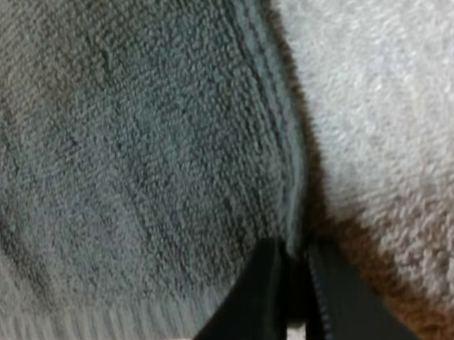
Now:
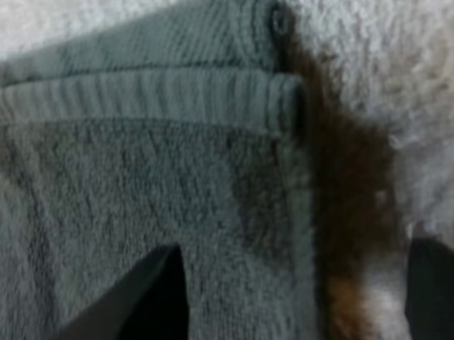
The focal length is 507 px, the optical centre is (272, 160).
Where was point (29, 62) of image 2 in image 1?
out of view
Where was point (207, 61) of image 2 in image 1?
out of view
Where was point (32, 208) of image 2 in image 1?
out of view
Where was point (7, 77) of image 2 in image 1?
out of view
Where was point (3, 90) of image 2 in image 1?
out of view
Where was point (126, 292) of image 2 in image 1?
on the gripper
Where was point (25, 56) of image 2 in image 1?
out of view
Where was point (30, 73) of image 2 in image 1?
out of view
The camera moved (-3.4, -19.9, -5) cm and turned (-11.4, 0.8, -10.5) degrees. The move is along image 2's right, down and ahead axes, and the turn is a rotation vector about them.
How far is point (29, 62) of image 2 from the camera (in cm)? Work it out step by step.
In image 1: out of view, so can't triangulate
Depth ≈ 17.4 cm
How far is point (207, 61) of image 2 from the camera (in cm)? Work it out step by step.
In image 1: out of view, so can't triangulate
Depth ≈ 12.2 cm
